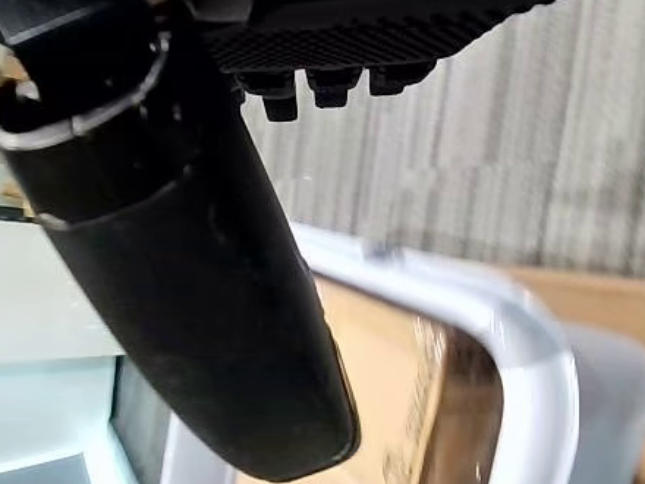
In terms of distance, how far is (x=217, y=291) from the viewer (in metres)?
0.063

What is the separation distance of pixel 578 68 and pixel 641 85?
0.092 meters

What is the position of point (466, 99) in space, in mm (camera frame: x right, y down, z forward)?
(261, -261, 822)

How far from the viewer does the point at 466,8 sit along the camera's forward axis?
0.213ft

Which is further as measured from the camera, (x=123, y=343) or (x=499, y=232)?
(x=499, y=232)

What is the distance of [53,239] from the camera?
0.059m

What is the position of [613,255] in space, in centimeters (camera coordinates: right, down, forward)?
(38.5, 1.8, 62.3)

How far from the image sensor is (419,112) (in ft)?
2.991

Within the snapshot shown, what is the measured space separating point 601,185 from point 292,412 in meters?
0.688

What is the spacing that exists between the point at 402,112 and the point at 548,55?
0.302 metres

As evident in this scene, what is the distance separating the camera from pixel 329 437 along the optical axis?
0.292ft

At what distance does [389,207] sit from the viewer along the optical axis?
963 millimetres

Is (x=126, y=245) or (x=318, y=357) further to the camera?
(x=318, y=357)

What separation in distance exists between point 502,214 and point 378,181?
309mm

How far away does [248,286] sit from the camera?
0.212ft

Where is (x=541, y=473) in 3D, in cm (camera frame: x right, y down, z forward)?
(9.5, 10.0, 20.3)

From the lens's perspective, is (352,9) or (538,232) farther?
(538,232)

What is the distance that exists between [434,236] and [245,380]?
0.820 meters

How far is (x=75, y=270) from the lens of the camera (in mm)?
62

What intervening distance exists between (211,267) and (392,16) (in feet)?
0.149

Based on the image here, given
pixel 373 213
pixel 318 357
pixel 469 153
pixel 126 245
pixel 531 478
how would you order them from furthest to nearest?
pixel 373 213
pixel 469 153
pixel 531 478
pixel 318 357
pixel 126 245

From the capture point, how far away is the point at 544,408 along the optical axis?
0.687 feet

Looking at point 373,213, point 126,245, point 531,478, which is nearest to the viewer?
point 126,245
